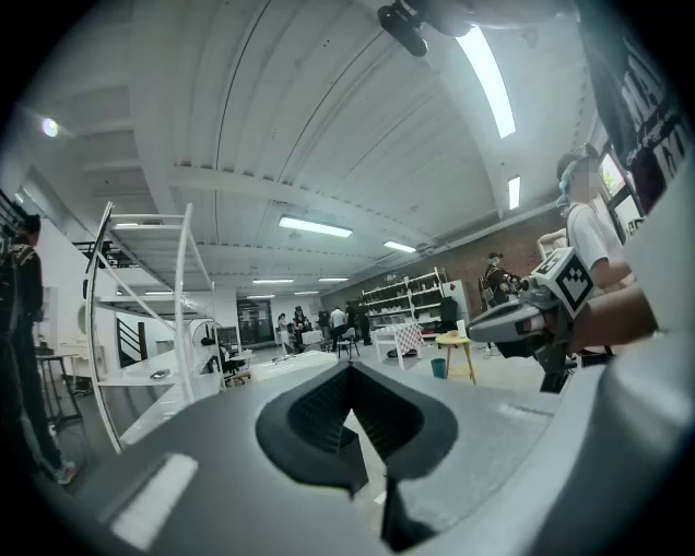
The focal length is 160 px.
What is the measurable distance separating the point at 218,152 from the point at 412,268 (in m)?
5.285

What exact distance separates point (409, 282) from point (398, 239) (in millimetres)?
1428

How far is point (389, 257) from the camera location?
5.188m

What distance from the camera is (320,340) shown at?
11.561 feet

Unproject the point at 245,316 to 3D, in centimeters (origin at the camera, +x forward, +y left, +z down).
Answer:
(524.1, 363.4, 135.4)

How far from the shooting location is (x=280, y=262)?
4.433 metres

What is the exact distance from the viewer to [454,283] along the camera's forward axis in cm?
375.8

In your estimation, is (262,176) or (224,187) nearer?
(224,187)

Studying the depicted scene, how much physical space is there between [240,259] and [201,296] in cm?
243.3

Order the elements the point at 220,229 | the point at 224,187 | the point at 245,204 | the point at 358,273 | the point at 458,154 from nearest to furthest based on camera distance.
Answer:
the point at 224,187 < the point at 458,154 < the point at 245,204 < the point at 220,229 < the point at 358,273

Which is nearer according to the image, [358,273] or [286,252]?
[286,252]

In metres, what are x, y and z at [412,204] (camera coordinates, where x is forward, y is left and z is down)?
(2.735, -1.174, -1.331)

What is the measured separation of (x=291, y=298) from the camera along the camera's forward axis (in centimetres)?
563.2

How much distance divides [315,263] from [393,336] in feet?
10.409

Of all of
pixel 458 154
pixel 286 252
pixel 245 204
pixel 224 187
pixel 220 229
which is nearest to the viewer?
pixel 224 187

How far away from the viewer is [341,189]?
7.072 feet

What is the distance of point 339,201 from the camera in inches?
93.88

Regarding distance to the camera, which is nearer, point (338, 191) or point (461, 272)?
point (338, 191)

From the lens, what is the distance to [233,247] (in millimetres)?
3028

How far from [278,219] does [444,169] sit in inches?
104.35

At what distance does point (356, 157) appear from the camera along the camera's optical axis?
1.646 meters

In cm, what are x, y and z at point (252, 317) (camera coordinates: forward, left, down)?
(536.2, 339.3, 140.7)

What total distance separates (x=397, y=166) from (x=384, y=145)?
1.292 ft
